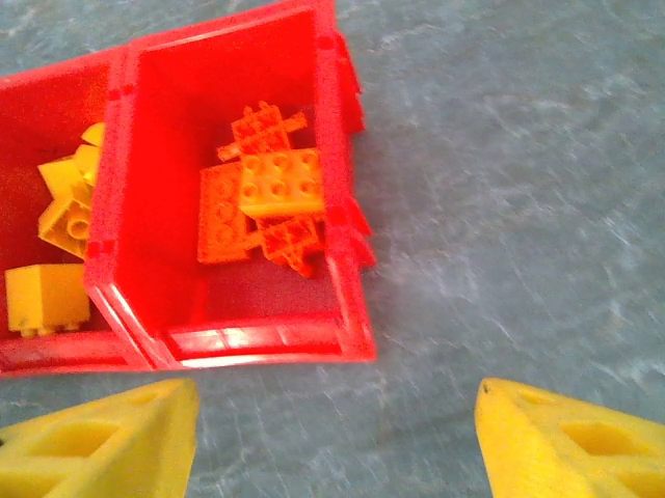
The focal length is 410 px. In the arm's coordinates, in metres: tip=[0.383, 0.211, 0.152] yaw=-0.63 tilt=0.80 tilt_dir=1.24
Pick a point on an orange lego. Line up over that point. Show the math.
Orange lego: pixel (222, 222)
Going straight down, the gripper lands at: (410, 383)
Gap right in the image ≈ -0.108 m
Gap up in the image ≈ 0.095 m
Image right, in the arm's axes = (cos(yaw), sin(yaw)) = (cos(-0.63), sin(-0.63)) = (0.808, -0.589)
Image up, in the arm's axes = (-sin(yaw), cos(yaw)) = (0.589, 0.808)
Move = gap right × image right + gap up × image up = -0.108 × (0.808, -0.589) + 0.095 × (0.589, 0.808) = (-0.031, 0.140) m
Goal = tip + move = (0.383, 0.211) + (-0.031, 0.140) = (0.352, 0.351) m
Length of the move = √((-0.031)² + 0.140²) = 0.143 m
Already lined up (within 0.02 m)? 0.143 ≥ 0.02, so no
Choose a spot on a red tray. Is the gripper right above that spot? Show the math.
Red tray: pixel (167, 92)
Going straight down, the gripper lands at: (410, 383)
Gap right in the image ≈ -0.126 m
Gap up in the image ≈ 0.164 m
Image right, in the arm's axes = (cos(yaw), sin(yaw)) = (cos(-0.63), sin(-0.63)) = (0.808, -0.589)
Image up, in the arm's axes = (-sin(yaw), cos(yaw)) = (0.589, 0.808)
Move = gap right × image right + gap up × image up = -0.126 × (0.808, -0.589) + 0.164 × (0.589, 0.808) = (-0.005, 0.207) m
Goal = tip + move = (0.383, 0.211) + (-0.005, 0.207) = (0.378, 0.418) m
Length of the move = √((-0.005)² + 0.207²) = 0.207 m
Lined up (within 0.02 m)? 0.207 ≥ 0.02, so no
